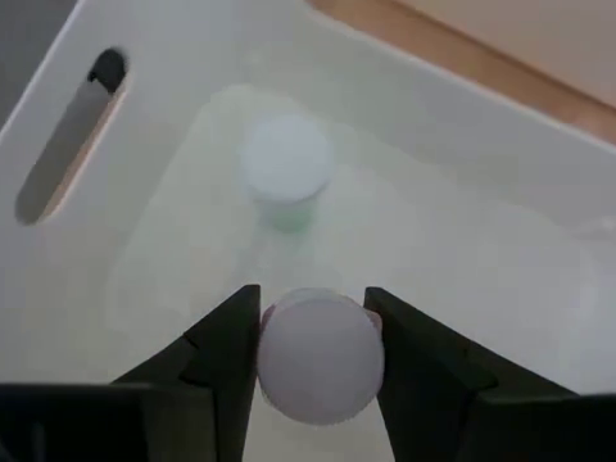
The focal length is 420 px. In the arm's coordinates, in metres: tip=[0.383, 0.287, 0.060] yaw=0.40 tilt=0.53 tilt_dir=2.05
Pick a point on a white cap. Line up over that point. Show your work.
White cap: at (320, 356)
Where the gripper would land: (314, 307)
Error right in the image: about 0.000 m
Error up in the image: about -0.010 m
Image right, in the arm's axes = (cos(yaw), sin(yaw)) = (cos(0.40), sin(0.40)) = (0.921, 0.389)
Image up, in the arm's axes = (-sin(yaw), cos(yaw)) = (-0.389, 0.921)
Move = error right * image right + error up * image up = 0.000 * (0.921, 0.389) + (-0.010) * (-0.389, 0.921) = (0.004, -0.009) m
Goal = tip + move = (0.383, 0.287) + (0.004, -0.009) = (0.387, 0.278) m
Length of the move = sqrt(0.004^2 + (-0.009)^2) = 0.010 m
Lined up before moving (within 0.02 m)? 0.010 < 0.02, so yes
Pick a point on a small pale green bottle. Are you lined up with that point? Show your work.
Small pale green bottle: at (288, 162)
Where the gripper would land: (314, 307)
Error right in the image: about -0.006 m
Error up in the image: about 0.039 m
Image right, in the arm's axes = (cos(yaw), sin(yaw)) = (cos(0.40), sin(0.40)) = (0.921, 0.389)
Image up, in the arm's axes = (-sin(yaw), cos(yaw)) = (-0.389, 0.921)
Move = error right * image right + error up * image up = -0.006 * (0.921, 0.389) + 0.039 * (-0.389, 0.921) = (-0.021, 0.034) m
Goal = tip + move = (0.383, 0.287) + (-0.021, 0.034) = (0.362, 0.321) m
Length of the move = sqrt((-0.021)^2 + 0.034^2) = 0.040 m
Lined up (within 0.02 m)? 0.040 >= 0.02, so no
